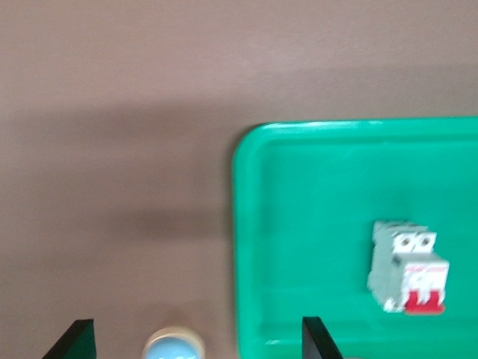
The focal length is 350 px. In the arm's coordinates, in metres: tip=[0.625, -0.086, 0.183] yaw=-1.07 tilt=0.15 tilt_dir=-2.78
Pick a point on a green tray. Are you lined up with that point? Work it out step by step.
Green tray: pixel (315, 182)
Where the gripper would land: (212, 207)
Gap right in the picture ≈ 0.099 m
Gap up in the picture ≈ 0.025 m
Picture right, in the arm's axes = (cos(yaw), sin(yaw)) = (cos(-1.07), sin(-1.07)) = (0.480, -0.877)
Picture up, in the arm's axes = (-sin(yaw), cos(yaw)) = (0.877, 0.480)
Move = gap right * picture right + gap up * picture up = 0.099 * (0.480, -0.877) + 0.025 * (0.877, 0.480) = (0.069, -0.075) m
New position = tip + move = (0.625, -0.086) + (0.069, -0.075) = (0.694, -0.161) m
Length of the move = sqrt(0.069^2 + (-0.075)^2) = 0.102 m
Lined up (within 0.02 m)? 0.102 >= 0.02, so no
